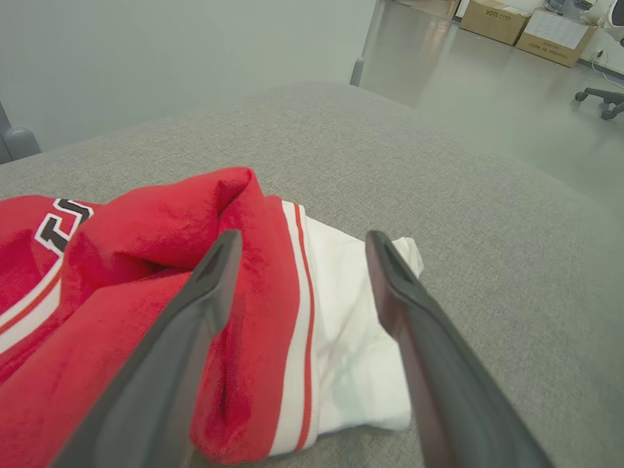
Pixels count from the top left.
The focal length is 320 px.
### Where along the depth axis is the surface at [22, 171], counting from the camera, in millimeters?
Maybe 197mm.

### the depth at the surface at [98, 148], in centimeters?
I'd estimate 23.2cm.

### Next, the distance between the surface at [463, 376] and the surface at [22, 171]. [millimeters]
Approximately 270mm.

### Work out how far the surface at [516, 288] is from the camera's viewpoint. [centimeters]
It's about 28.8cm away.

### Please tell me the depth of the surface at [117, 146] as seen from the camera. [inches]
I'd say 9.4in.

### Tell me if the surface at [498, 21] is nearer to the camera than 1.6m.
no

